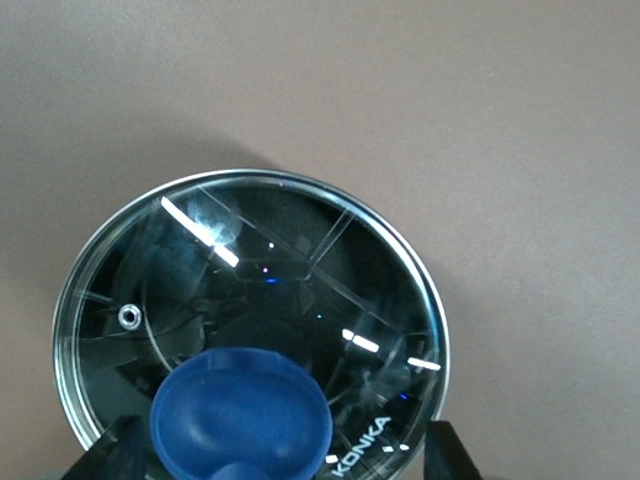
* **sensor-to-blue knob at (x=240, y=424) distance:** 6.2 inches
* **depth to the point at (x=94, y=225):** 10.8 inches
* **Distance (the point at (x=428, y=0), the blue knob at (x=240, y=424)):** 9.1 inches
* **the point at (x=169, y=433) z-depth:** 6.1 inches
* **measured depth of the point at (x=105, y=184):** 10.7 inches
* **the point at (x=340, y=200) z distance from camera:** 7.5 inches
